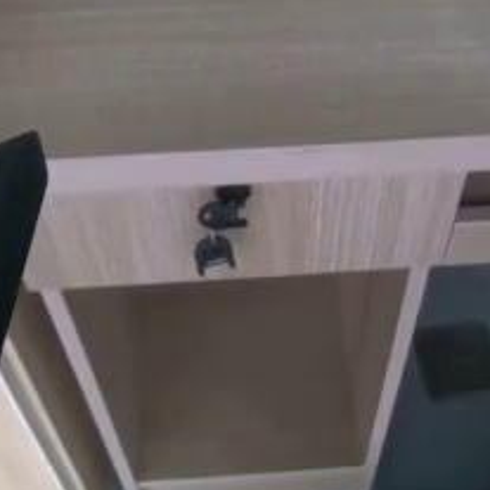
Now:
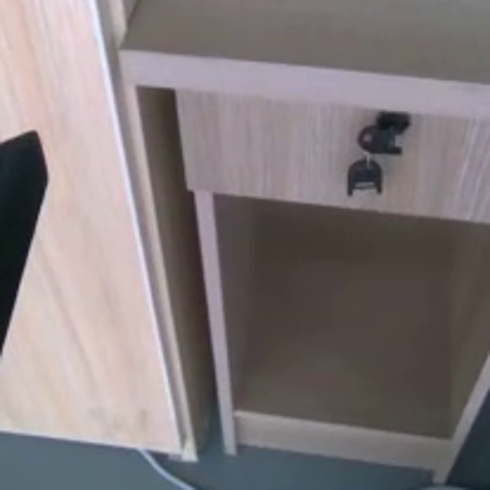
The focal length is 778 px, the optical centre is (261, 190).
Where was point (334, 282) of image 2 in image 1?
[222, 323]
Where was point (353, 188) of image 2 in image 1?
[204, 266]
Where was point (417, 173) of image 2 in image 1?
[270, 238]
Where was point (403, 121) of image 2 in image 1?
[243, 192]
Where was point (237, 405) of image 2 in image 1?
[140, 477]
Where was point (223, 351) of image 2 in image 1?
[111, 432]
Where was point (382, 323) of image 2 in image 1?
[277, 356]
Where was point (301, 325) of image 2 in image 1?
[195, 375]
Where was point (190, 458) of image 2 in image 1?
out of view
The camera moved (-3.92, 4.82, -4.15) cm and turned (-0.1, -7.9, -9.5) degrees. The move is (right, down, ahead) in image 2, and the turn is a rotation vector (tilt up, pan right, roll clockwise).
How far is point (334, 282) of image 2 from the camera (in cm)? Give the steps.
Same point in image 1: (222, 323)
Lens distortion: small
Without the rotation = (222, 323) rotated by (0.1, 7.9, 9.5) degrees = (308, 322)
Disparity in y = 322 - 282 = 40 px
Pixels from centre = 322 - 190 = 132 px
Depth = (focal length · move down - pixels from centre · move ahead) / disparity = (778 · 4.82 - 132 · (-4.15)) / 40 = (3749.96 - (-547.8)) / 40 = 4297.76 / 40 = 107.4 cm
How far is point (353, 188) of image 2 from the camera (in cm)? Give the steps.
Same point in image 1: (204, 266)
Lens distortion: small
Without the rotation = (204, 266) rotated by (0.1, 7.9, 9.5) degrees = (299, 263)
Disparity in y = 263 - 188 = 75 px
Pixels from centre = 263 - 190 = 73 px
Depth = (focal length · move down - pixels from centre · move ahead) / disparity = (778 · 4.82 - 73 · (-4.15)) / 75 = (3749.96 - (-302.95)) / 75 = 4052.91 / 75 = 54.0 cm
